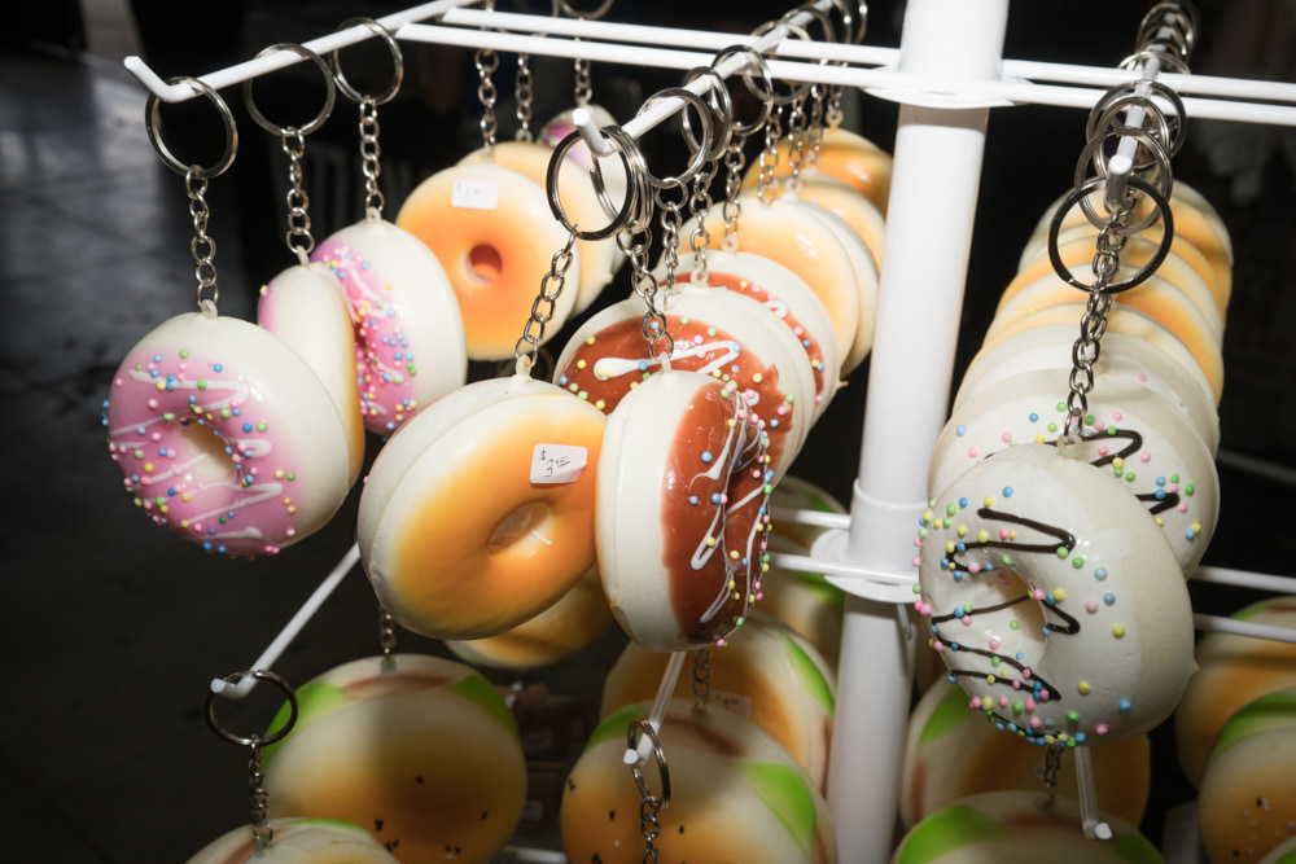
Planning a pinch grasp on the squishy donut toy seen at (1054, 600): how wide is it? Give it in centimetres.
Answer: About 7.3 cm, judging by the image.
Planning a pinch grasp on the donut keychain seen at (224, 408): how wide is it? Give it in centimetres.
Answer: About 6.2 cm, judging by the image.
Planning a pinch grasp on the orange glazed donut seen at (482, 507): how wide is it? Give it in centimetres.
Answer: About 7.1 cm, judging by the image.
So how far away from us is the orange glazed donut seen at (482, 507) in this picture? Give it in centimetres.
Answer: Approximately 41.2 cm.
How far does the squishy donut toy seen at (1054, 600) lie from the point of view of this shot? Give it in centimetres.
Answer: Estimated at 38.3 cm.
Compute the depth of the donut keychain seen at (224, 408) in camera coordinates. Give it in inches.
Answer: It's about 17.8 in away.
